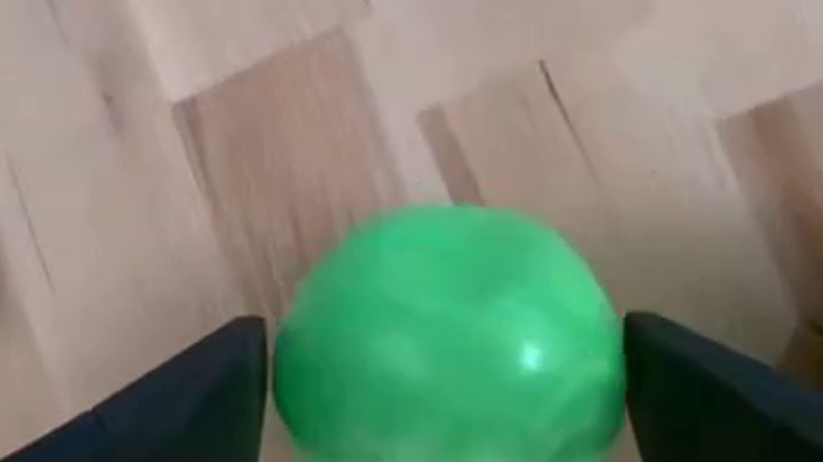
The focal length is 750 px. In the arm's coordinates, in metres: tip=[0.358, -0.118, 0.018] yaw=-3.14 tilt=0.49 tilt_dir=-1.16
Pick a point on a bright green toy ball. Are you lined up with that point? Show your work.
Bright green toy ball: pixel (451, 375)
Spot straight below the gripper: (452, 346)
Gap right in the image ≈ 0.002 m
Gap up in the image ≈ -0.002 m
Image right, in the arm's axes = (cos(yaw), sin(yaw)) = (cos(-3.14), sin(-3.14)) = (-1.000, -0.002)
Image up, in the arm's axes = (-sin(yaw), cos(yaw)) = (0.002, -1.000)
Move = gap right * image right + gap up * image up = 0.002 * (-1.000, -0.002) + (-0.002) * (0.002, -1.000) = (-0.002, 0.002) m
Target = tip + move = (0.358, -0.118) + (-0.002, 0.002) = (0.356, -0.116) m
Length of the move = sqrt((-0.002)^2 + 0.002^2) = 0.003 m
Lined up (within 0.02 m)? 0.003 < 0.02, so yes
